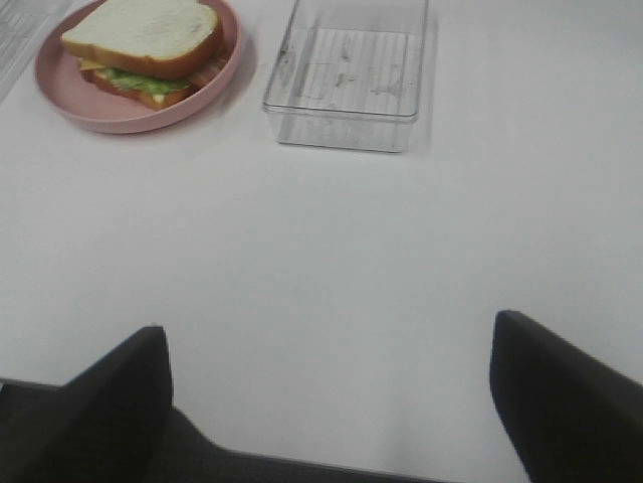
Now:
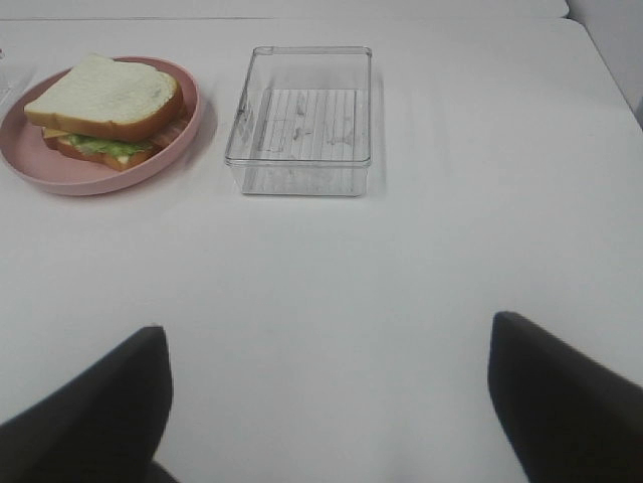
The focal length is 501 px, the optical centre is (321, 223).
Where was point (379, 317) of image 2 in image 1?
[410, 284]
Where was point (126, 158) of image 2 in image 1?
[161, 97]
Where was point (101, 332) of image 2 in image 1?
[131, 274]
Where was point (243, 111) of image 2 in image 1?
[285, 52]
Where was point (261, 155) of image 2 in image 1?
[300, 101]
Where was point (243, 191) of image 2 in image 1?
[279, 140]
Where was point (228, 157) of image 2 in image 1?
[266, 103]
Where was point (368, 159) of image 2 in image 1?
[414, 114]
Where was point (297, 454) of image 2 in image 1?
[316, 414]
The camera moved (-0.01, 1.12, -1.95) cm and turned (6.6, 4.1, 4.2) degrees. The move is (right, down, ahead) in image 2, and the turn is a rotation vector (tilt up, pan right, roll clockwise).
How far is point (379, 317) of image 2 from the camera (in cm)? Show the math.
In image 1: (410, 284)
Lens distortion: small
With the camera's turn undone = (410, 284) rotated by (-6.6, -4.1, -4.2) degrees = (381, 337)
Parallax in y = 337 − 317 = 20 px
Pixels from centre = 337 − 223 = 114 px
Depth = (focal length × move down − pixels from centre × move ahead) / parallax = (501 × 1.12 − 114 × (-1.95)) / 20 = (561.12 − (-222.3)) / 20 = 783.42 / 20 = 39.2 cm
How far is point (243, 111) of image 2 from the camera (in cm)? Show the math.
In image 1: (285, 52)
Lens distortion: small
With the camera's turn undone = (285, 52) rotated by (-6.6, -4.1, -4.2) degrees = (240, 117)
Parallax in y = 117 − 111 = 6 px, too small to triangulate
Depth by eye ≈ 51.0 cm
